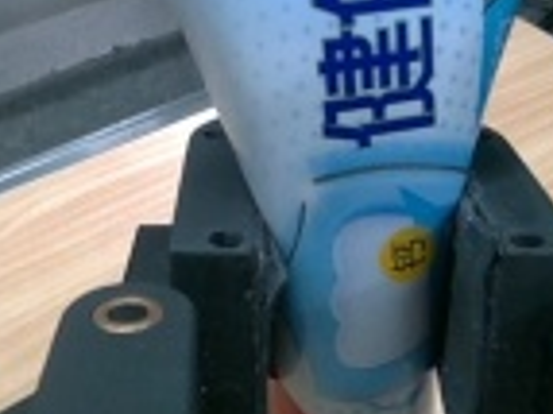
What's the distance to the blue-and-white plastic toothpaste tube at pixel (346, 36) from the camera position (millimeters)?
78 millimeters
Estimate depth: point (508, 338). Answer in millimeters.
80 millimeters
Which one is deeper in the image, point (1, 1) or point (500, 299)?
point (1, 1)
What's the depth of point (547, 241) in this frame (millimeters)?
79 millimeters
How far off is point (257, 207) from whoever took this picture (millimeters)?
87 millimeters
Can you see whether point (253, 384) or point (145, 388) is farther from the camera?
point (253, 384)
